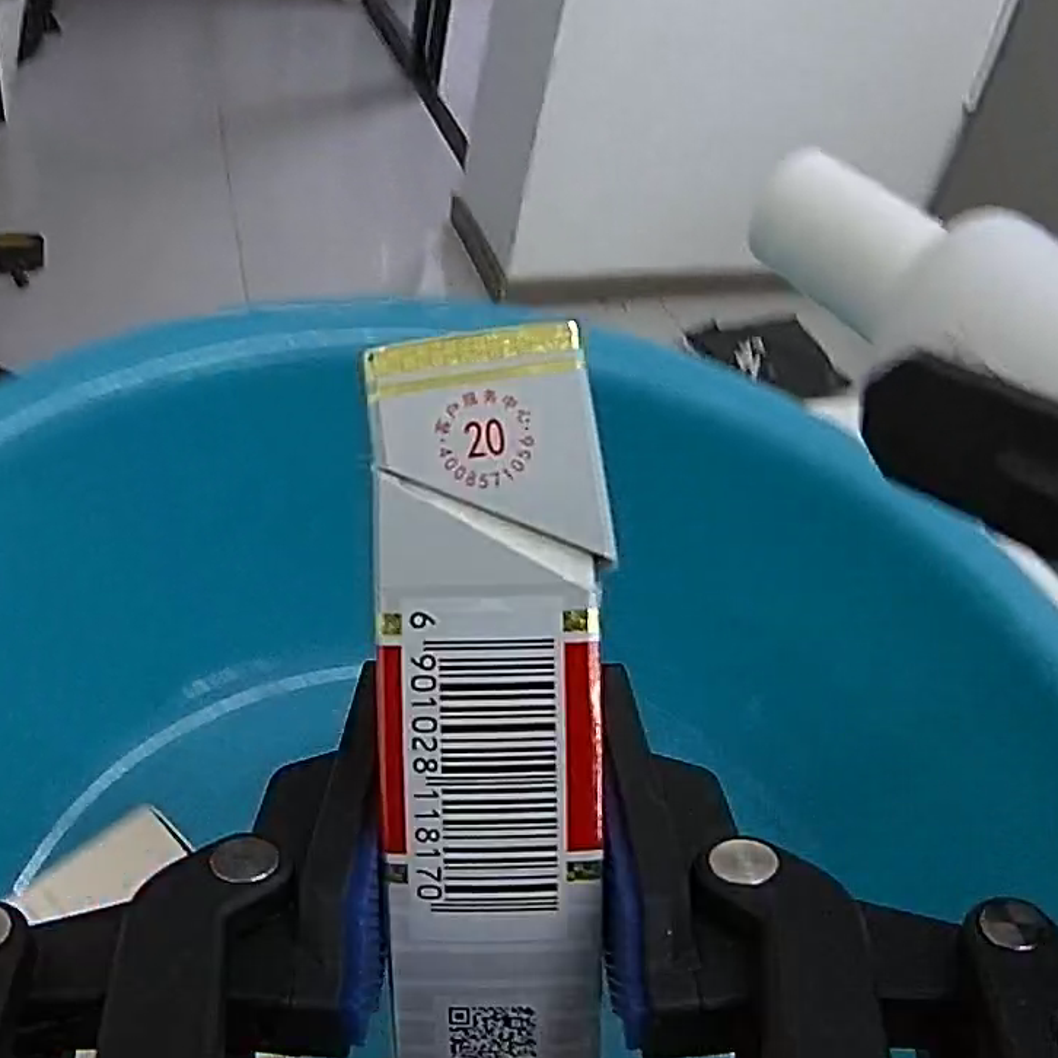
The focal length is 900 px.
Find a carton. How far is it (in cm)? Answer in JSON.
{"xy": [493, 714], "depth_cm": 8.3}
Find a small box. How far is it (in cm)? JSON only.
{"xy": [110, 867], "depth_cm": 20.1}
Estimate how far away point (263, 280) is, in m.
1.585
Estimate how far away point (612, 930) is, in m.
0.080
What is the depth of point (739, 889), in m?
0.072
